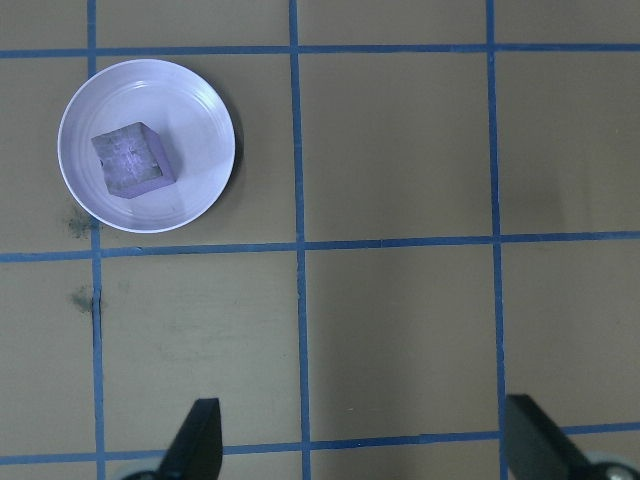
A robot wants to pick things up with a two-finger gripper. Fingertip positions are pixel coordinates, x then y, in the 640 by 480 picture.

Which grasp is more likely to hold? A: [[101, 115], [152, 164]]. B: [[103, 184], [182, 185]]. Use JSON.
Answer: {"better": "B", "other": "finger_hits_object"}

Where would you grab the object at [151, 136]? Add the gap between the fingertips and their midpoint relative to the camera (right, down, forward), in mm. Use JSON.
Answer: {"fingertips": [[100, 174], [174, 152]], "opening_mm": 85, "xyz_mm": [-210, -83, 516]}

